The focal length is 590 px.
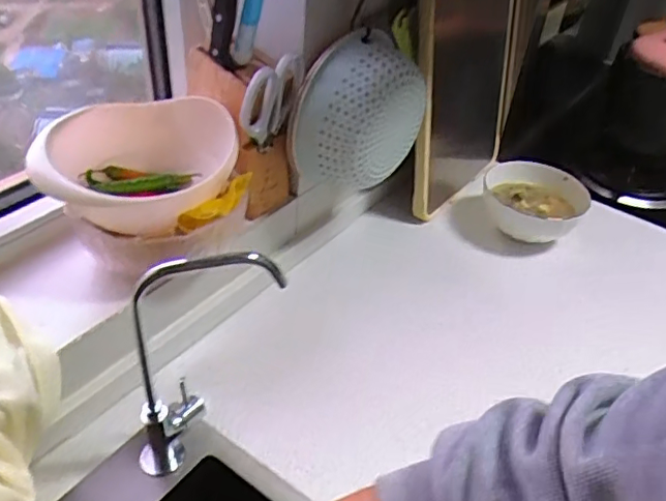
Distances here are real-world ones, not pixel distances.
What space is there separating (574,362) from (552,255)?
237 millimetres

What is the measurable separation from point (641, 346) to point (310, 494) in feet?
2.41

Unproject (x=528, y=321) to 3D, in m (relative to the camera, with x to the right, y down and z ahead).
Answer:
(0.330, 0.119, 0.989)

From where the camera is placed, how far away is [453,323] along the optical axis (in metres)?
0.98

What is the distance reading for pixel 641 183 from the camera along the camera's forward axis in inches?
43.33

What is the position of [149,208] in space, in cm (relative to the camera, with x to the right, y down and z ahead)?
(-19.3, -4.4, 61.9)

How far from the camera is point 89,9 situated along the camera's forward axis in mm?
764

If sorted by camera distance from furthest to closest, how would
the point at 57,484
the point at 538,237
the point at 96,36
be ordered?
the point at 538,237
the point at 96,36
the point at 57,484

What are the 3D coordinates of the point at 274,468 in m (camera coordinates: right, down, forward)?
(-0.060, 0.222, 0.600)

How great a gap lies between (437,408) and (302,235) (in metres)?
0.41

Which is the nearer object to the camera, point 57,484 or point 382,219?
point 57,484

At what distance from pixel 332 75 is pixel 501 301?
0.49 meters

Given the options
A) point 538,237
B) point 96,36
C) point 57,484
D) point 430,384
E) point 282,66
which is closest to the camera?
point 57,484

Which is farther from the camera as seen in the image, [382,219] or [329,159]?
[382,219]

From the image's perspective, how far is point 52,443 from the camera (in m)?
0.62

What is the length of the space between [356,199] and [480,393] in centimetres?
42.9

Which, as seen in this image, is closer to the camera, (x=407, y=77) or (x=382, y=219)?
(x=407, y=77)

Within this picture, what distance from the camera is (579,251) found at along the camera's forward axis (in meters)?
0.93

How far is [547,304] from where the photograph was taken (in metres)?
0.98

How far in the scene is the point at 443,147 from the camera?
1129 millimetres

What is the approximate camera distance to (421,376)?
1.03m

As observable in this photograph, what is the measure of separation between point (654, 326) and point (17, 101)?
43.58 inches

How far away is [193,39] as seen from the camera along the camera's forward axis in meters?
0.70
